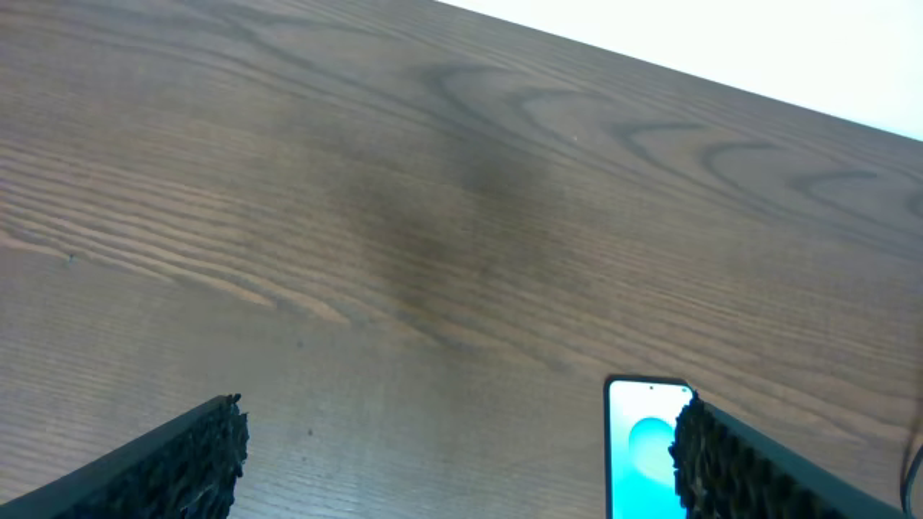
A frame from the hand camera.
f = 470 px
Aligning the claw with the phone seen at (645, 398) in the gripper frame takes 6 in right and 8 in down.
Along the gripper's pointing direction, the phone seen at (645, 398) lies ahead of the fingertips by 9 in.
